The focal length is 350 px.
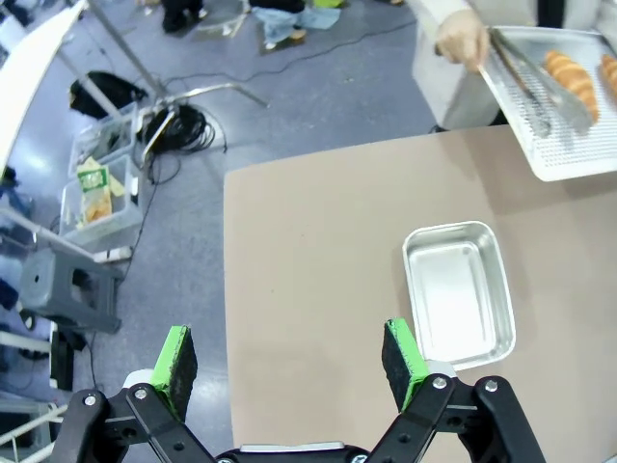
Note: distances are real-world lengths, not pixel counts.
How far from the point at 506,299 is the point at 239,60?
83.62 inches

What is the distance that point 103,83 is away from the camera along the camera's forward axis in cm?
180.6

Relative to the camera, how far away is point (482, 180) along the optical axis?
1.650 feet

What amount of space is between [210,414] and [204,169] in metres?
1.170

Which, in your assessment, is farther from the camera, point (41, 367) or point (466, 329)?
point (41, 367)

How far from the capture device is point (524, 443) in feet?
0.216

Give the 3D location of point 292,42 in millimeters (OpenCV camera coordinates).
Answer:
(-100, -1209, 1969)

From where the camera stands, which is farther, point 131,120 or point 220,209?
point 131,120

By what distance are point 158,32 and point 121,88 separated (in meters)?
0.864

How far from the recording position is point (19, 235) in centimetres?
188.7

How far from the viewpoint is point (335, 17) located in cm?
194.6

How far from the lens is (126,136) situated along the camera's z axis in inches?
70.83

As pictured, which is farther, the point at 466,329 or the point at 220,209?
the point at 220,209

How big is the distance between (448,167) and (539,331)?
28.8 cm

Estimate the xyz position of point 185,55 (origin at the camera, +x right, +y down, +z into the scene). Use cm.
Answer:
(-87.3, -128.3, 216.1)

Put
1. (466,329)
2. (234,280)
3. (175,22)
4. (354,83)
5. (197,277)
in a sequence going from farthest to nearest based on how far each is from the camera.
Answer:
(175,22)
(354,83)
(197,277)
(234,280)
(466,329)

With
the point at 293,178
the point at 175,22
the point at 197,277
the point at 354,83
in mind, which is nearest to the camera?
the point at 293,178

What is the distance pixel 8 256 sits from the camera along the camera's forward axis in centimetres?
188.7

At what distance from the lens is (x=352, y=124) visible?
165.4cm

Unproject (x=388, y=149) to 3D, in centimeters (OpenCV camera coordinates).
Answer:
(13.2, -14.3, 55.3)

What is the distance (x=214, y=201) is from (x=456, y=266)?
1.360 metres

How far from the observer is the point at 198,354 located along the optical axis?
1372 millimetres

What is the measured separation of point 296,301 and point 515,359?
1.063 ft
